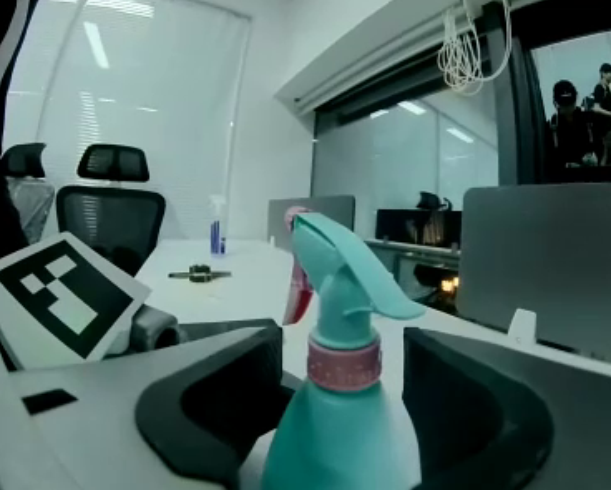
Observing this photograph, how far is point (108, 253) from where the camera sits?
1061mm

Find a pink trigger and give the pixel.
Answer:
(299, 299)

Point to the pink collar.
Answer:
[342, 362]

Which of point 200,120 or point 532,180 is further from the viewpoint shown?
point 200,120

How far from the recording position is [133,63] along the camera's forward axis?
1144 millimetres

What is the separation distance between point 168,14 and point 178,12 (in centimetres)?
6.7

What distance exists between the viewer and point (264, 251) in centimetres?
118.6

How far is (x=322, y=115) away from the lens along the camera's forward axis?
171.8cm

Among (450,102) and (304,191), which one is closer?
(450,102)

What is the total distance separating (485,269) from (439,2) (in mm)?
942

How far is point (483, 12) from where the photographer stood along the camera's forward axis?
52.9 centimetres

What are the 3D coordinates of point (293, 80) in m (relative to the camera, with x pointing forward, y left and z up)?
(1.320, 0.096, 0.978)

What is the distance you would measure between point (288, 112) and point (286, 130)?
136mm

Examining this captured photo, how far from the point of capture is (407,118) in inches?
51.92

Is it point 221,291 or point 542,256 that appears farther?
point 221,291

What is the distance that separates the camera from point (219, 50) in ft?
4.411

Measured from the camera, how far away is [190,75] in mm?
1309

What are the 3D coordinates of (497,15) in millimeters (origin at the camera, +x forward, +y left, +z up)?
(494, -643, 770)

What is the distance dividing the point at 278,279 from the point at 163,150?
117.3 centimetres

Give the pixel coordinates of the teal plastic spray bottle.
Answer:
[336,485]
